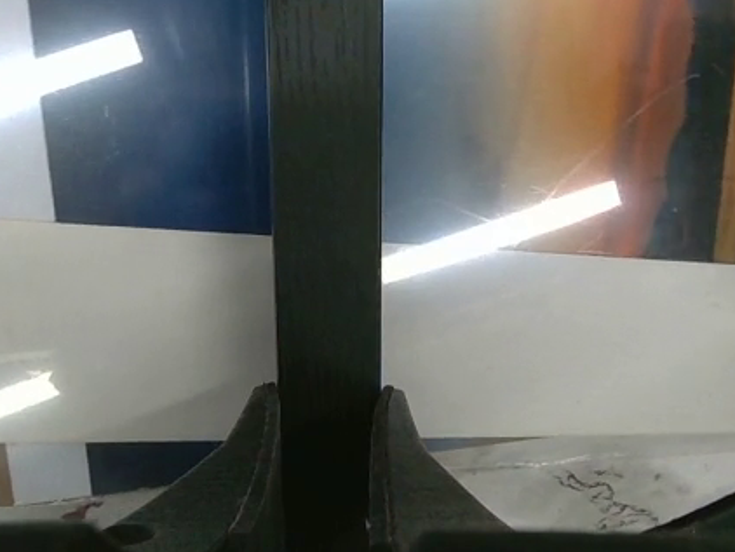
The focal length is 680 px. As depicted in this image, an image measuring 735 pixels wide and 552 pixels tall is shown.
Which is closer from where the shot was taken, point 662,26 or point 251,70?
point 251,70

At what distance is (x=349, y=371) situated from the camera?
0.135 metres

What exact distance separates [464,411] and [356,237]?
0.228ft

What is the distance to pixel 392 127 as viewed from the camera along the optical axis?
15.8cm

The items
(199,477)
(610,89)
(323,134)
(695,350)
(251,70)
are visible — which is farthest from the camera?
(695,350)

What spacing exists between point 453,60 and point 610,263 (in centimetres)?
6.7

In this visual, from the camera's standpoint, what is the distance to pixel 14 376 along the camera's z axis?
5.86 inches

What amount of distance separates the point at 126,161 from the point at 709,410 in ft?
0.572

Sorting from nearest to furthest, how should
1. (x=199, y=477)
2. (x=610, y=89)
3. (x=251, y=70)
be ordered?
1. (x=199, y=477)
2. (x=251, y=70)
3. (x=610, y=89)

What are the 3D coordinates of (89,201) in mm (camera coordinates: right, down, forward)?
(-59, -16, 145)

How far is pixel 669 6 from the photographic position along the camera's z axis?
17.0cm

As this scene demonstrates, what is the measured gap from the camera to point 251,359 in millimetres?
161

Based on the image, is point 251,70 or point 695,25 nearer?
point 251,70

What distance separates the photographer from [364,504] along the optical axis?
0.084 metres

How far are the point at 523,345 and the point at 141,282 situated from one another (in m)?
0.096

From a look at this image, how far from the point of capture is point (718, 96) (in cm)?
17.8

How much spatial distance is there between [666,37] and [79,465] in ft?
0.575

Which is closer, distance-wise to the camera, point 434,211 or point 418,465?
point 418,465

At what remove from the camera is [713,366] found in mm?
196

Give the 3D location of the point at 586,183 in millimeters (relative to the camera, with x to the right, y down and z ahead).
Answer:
(55, -23, 173)

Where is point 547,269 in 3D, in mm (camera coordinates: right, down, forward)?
(46, -2, 175)

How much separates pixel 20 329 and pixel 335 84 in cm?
8.7

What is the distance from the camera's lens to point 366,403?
0.447ft
